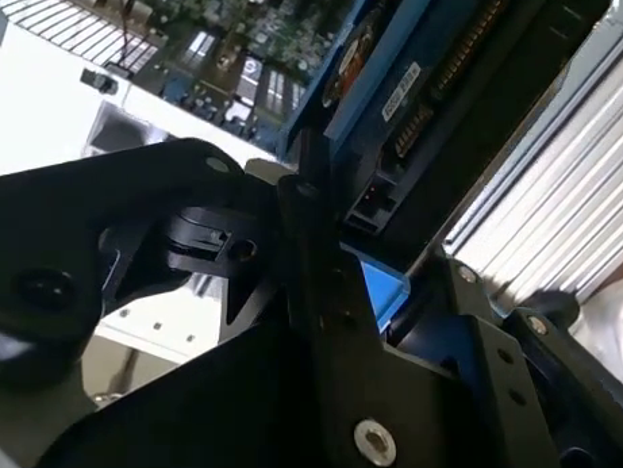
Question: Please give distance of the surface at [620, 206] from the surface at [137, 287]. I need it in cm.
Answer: 57.3 cm.

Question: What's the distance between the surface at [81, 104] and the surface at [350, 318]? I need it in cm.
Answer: 46.3 cm.

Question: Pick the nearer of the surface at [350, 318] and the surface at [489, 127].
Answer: The surface at [350, 318].

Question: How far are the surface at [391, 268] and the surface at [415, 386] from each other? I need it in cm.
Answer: 4.2 cm.

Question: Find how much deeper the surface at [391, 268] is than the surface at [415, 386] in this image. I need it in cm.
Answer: 3.9 cm.

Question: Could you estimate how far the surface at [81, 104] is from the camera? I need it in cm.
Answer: 47.7 cm.

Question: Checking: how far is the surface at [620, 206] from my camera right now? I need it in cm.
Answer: 54.2 cm.

